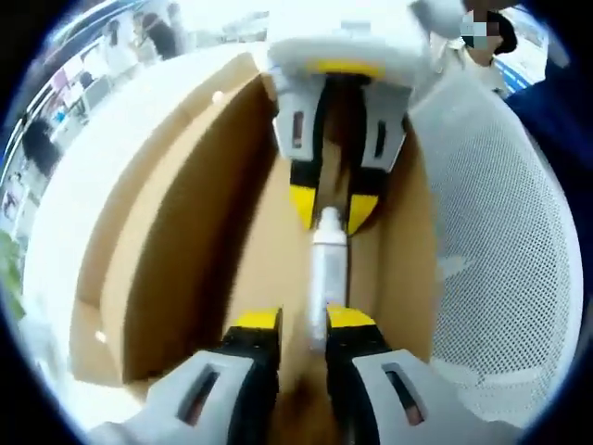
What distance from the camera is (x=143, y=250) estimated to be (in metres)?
0.080

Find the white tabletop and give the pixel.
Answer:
[111,120]

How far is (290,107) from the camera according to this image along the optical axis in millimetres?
110

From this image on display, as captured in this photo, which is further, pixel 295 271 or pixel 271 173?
pixel 271 173

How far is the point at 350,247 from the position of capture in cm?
16.8

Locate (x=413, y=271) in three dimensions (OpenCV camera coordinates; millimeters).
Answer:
(66, 30, 101)

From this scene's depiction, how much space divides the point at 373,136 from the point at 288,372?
0.615 feet

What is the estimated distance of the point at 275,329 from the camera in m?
0.082

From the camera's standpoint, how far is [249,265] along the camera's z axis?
0.166m

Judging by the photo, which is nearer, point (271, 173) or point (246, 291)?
point (246, 291)

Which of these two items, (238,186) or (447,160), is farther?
(447,160)

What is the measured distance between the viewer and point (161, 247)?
9.5 centimetres

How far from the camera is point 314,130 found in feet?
0.392

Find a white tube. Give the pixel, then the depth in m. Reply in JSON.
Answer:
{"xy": [326, 269], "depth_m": 0.138}

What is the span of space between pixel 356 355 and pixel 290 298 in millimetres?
105

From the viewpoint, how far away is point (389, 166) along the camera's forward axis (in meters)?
0.125

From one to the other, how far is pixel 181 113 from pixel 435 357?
0.448m

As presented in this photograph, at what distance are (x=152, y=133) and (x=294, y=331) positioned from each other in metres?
0.296

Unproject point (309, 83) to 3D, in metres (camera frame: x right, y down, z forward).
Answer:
(0.004, -0.083, 0.097)

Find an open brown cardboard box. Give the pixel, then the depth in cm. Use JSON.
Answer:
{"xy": [167, 232], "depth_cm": 9.9}
